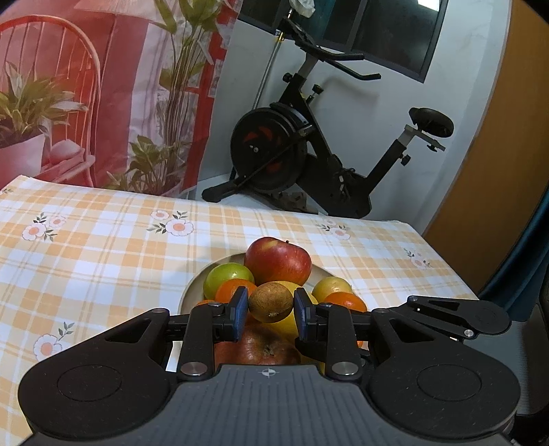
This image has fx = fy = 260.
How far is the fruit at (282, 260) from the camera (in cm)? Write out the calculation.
Physical size ~ 6.8 cm
Opposite edges: (244, 260), (311, 261)
Apparent size = sqrt((311 - 244)**2 + (261 - 260)**2) = 67 px
Distance from the camera = focal length * physical size / apparent size = 260 * 6.8 / 67 = 26.4 cm
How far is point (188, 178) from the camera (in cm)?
96.3
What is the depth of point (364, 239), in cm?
44.9
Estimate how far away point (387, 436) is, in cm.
3.5
